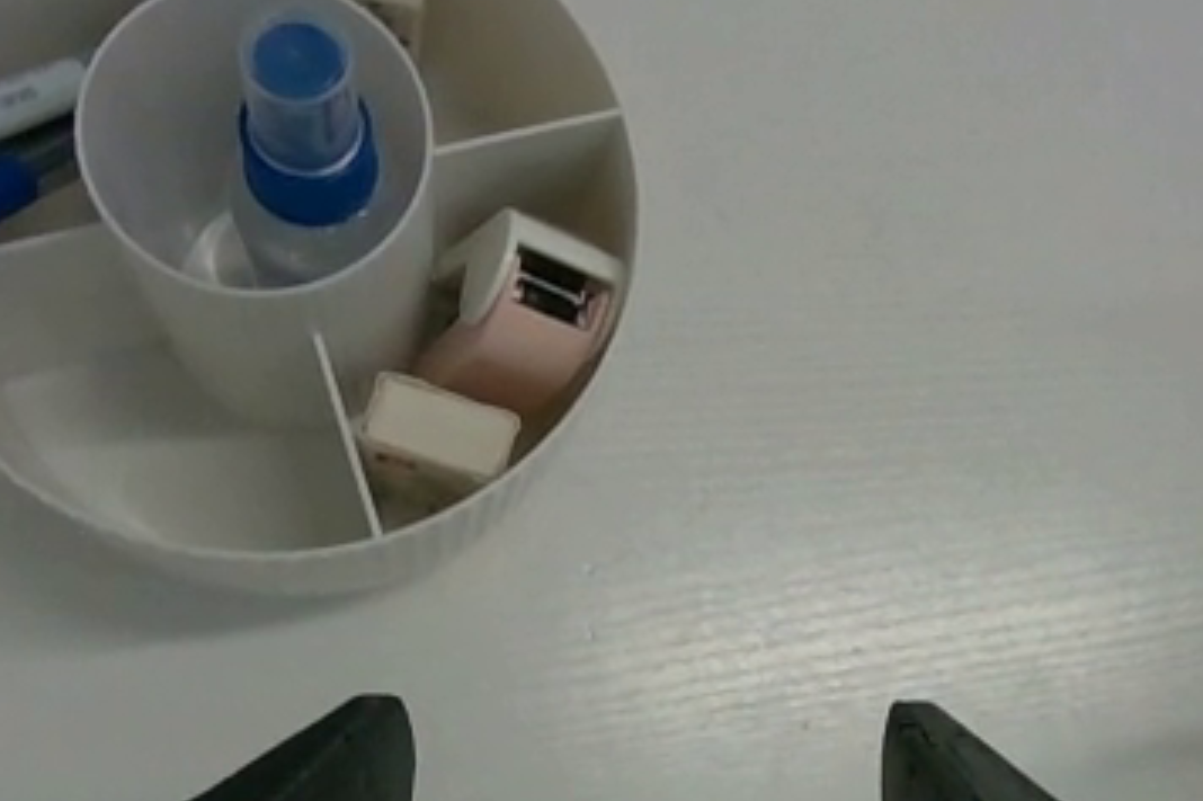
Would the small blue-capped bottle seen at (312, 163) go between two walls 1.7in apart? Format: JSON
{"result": true}
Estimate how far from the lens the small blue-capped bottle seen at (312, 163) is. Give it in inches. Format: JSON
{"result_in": 8.6}
